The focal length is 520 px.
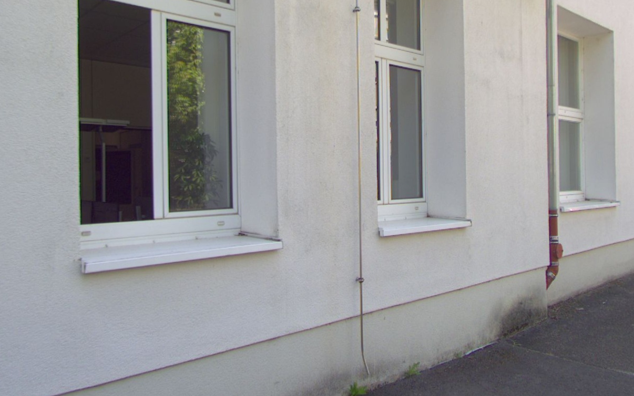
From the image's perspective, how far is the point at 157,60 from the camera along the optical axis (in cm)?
301

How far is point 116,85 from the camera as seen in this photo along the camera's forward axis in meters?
7.55

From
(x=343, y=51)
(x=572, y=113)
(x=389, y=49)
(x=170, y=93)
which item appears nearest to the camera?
(x=170, y=93)

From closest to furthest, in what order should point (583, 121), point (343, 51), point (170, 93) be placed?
1. point (170, 93)
2. point (343, 51)
3. point (583, 121)

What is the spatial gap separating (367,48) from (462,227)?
1.64 metres

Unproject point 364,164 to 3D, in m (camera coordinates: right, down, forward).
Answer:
(0.32, -0.23, 3.62)

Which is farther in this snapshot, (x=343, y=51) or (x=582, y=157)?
(x=582, y=157)

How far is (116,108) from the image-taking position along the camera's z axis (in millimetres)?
7571

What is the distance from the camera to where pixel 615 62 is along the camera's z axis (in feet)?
23.6

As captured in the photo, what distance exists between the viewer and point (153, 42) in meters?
3.01

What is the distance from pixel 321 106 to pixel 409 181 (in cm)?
194

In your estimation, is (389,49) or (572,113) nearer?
(389,49)

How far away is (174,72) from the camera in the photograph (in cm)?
305

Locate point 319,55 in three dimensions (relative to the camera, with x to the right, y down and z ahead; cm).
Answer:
(1, -89, 335)

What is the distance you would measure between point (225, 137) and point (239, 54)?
1.78 feet

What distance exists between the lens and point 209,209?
3272 mm

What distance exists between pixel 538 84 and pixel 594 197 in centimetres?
288

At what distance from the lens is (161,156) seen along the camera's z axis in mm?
3028

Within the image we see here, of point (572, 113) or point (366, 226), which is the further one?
point (572, 113)

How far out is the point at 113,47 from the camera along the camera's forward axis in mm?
6766

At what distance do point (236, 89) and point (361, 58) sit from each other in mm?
906

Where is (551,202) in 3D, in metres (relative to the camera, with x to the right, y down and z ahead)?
(2.48, 0.04, 5.65)

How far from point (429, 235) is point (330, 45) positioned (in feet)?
5.41
